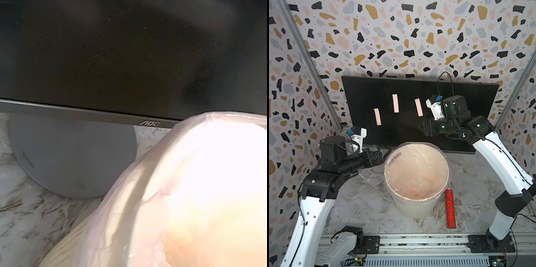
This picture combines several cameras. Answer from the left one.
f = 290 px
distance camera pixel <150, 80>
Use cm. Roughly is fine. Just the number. 28
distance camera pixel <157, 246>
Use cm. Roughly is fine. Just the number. 15
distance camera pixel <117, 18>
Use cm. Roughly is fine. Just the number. 22
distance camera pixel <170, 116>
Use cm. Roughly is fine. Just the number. 34
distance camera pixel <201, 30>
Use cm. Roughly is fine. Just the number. 24
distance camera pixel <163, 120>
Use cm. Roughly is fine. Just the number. 34
